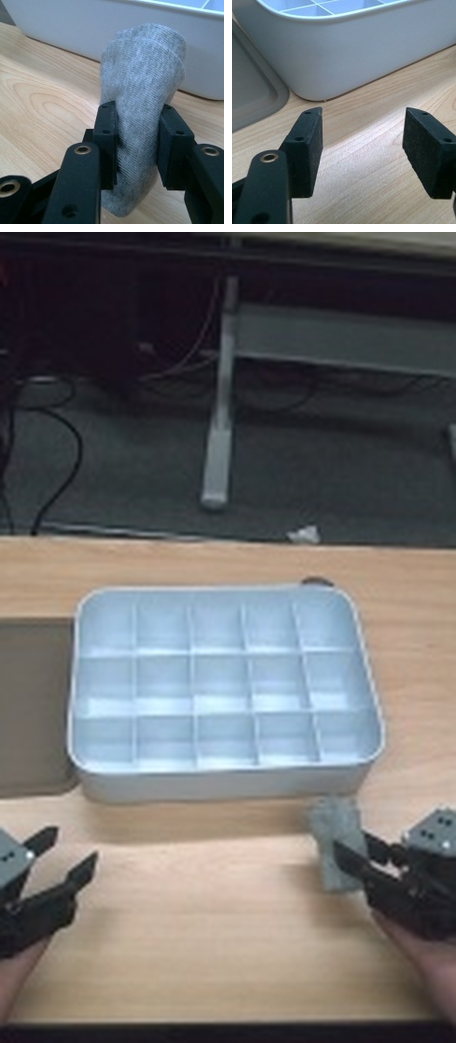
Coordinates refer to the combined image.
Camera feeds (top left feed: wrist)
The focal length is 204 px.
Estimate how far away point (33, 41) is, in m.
0.270
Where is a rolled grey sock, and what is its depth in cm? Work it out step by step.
Location: (139, 94)
Opposite edges: (133, 209), (145, 25)
Size in pixels = sqrt((145 - 133)^2 + (209 - 25)^2) = 184 px
Actual size: about 7.9 cm
Distance = focal length * actual size / size in pixels = 204 * 7.9 / 184 = 8.8 cm
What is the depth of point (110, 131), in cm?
7.5
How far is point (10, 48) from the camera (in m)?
0.267
